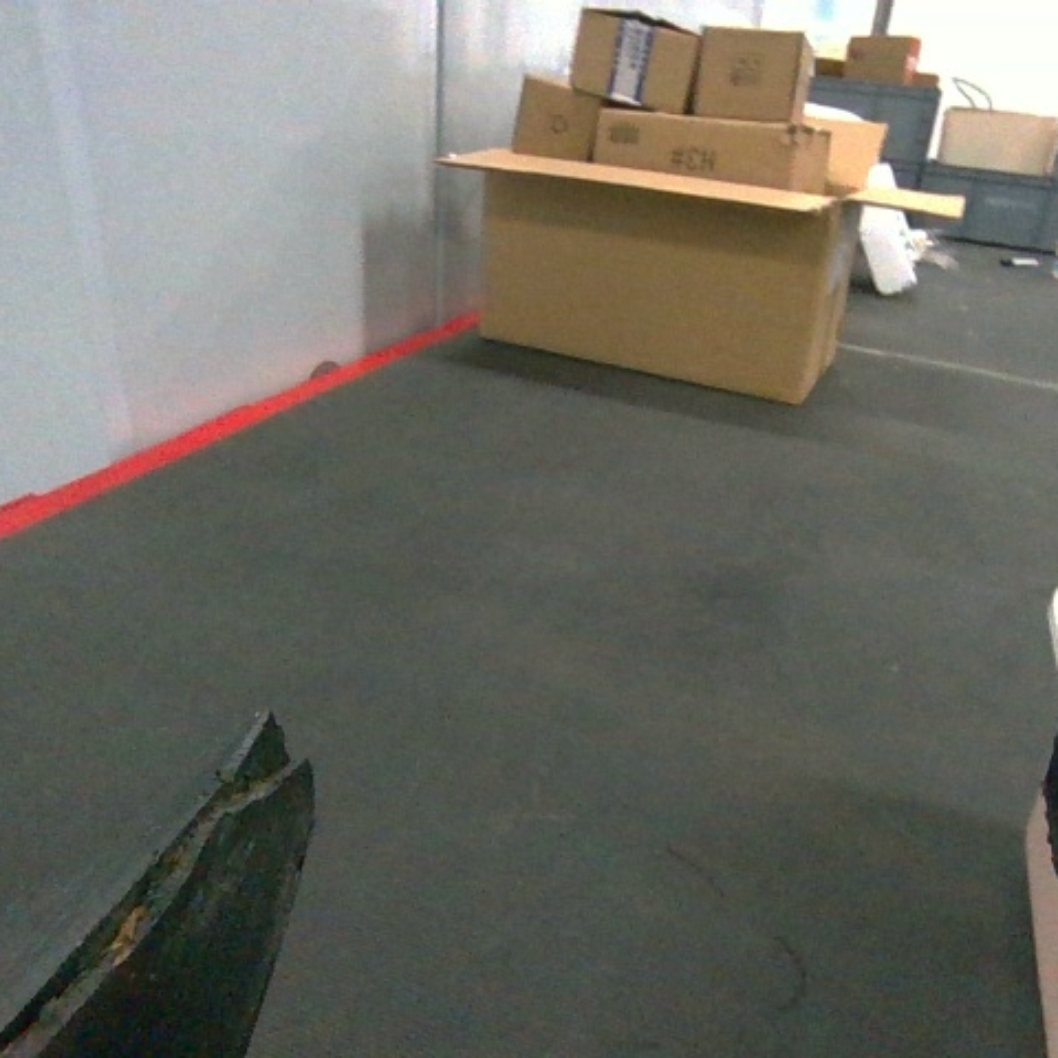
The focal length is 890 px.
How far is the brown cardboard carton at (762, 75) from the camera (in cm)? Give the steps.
True size ≈ 13.7 cm
Endpoints: (698, 71), (810, 78)
Apparent size = sqrt((810 - 698)^2 + (78 - 71)^2) = 112 px
Distance from the camera = focal length * true size / apparent size = 890 * 13.7 / 112 = 108.9 cm
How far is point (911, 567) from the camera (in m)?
0.755
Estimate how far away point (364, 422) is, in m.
0.943
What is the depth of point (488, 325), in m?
1.219
